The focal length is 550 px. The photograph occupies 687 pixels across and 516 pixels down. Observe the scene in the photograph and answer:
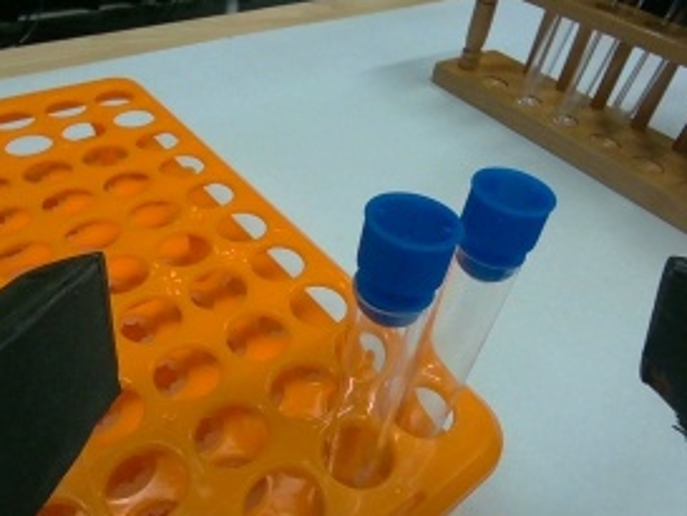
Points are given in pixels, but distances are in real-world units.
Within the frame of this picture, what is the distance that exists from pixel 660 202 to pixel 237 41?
0.324 meters

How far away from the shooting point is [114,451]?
12.8 cm

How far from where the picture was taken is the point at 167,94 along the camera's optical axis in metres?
0.358

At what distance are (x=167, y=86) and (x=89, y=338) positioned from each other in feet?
1.070

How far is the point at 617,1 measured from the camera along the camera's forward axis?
0.321m

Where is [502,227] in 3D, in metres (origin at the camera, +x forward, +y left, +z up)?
(0.102, -0.029, 0.006)

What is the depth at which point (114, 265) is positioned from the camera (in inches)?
6.85

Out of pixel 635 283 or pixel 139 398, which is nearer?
pixel 139 398

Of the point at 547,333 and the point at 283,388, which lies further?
the point at 547,333

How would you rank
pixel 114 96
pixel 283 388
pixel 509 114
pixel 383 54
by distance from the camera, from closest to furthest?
1. pixel 283 388
2. pixel 114 96
3. pixel 509 114
4. pixel 383 54

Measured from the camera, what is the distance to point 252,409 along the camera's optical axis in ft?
0.464

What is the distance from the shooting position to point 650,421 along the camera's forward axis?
21.1 centimetres

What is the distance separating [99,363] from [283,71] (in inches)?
14.08

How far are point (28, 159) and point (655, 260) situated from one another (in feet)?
0.976

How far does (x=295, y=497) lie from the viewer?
0.127 meters

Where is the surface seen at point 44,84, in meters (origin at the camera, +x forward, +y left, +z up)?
(0.350, 0.196, 0.114)

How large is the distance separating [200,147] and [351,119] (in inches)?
5.98

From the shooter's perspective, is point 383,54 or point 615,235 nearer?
point 615,235

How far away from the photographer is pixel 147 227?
0.616ft

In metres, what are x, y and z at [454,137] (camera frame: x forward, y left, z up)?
(0.357, -0.072, 0.079)

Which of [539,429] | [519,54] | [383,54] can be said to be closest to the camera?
[539,429]

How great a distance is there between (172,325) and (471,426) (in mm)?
89

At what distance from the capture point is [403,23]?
0.506 m
